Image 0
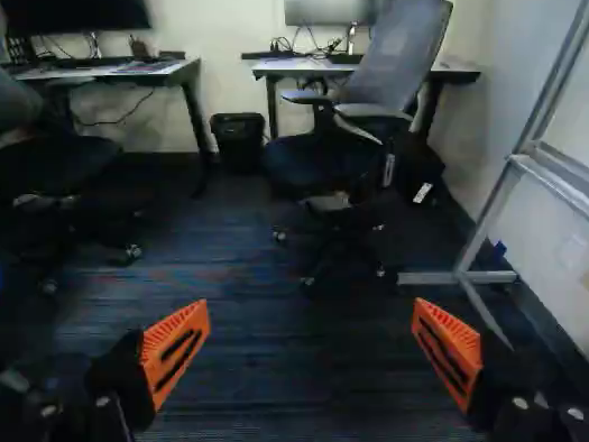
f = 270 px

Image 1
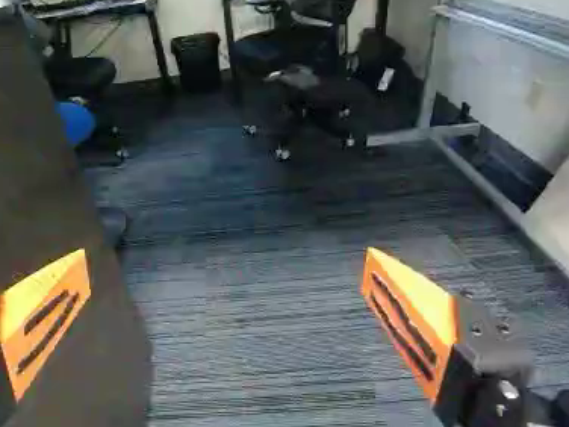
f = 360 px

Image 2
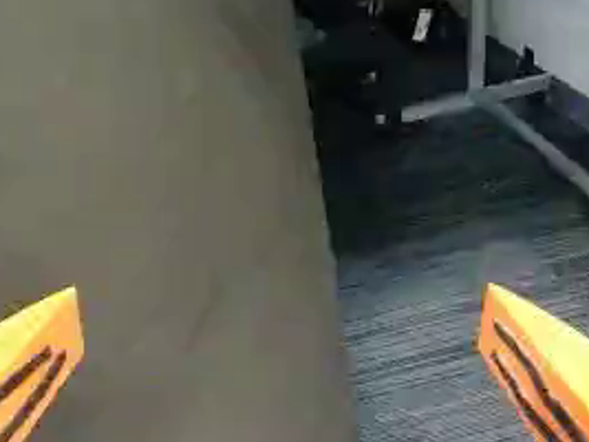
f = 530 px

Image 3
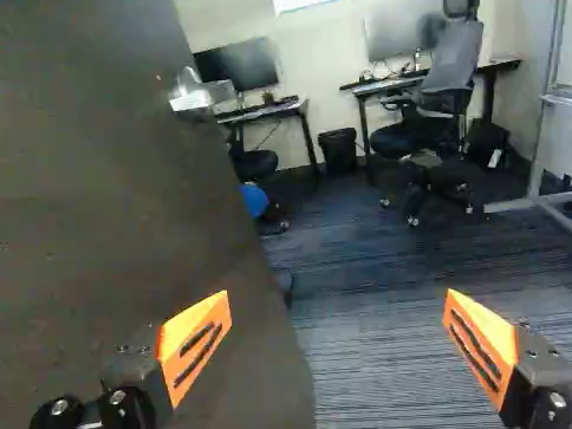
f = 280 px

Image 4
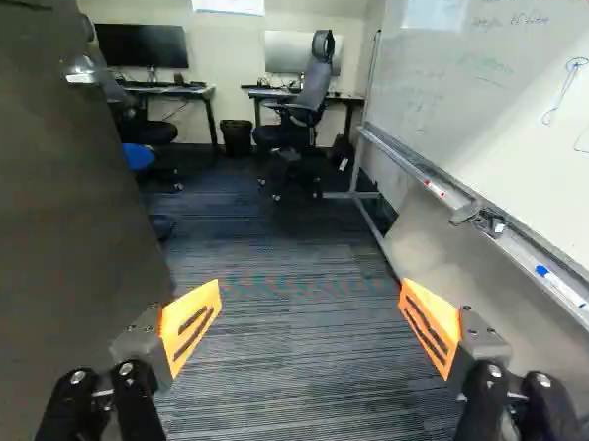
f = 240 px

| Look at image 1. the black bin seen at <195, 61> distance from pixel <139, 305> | 200.3 centimetres |
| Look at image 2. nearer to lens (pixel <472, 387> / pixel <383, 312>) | pixel <472, 387> |
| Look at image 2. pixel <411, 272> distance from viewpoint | 136.2 centimetres |
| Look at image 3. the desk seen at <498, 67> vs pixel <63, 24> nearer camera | pixel <63, 24> |
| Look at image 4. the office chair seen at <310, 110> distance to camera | 179.4 centimetres |
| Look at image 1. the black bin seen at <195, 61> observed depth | 256.1 centimetres |
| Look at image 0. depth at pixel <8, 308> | 116.8 centimetres |
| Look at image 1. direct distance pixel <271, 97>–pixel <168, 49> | 100.0 centimetres |
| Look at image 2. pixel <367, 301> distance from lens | 131.3 centimetres |
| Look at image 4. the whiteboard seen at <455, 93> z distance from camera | 88.2 centimetres |
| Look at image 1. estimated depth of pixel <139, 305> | 120.4 centimetres |
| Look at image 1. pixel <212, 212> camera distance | 157.0 centimetres |
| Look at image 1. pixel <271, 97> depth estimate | 250.7 centimetres |
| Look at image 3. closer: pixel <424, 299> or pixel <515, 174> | pixel <424, 299> |
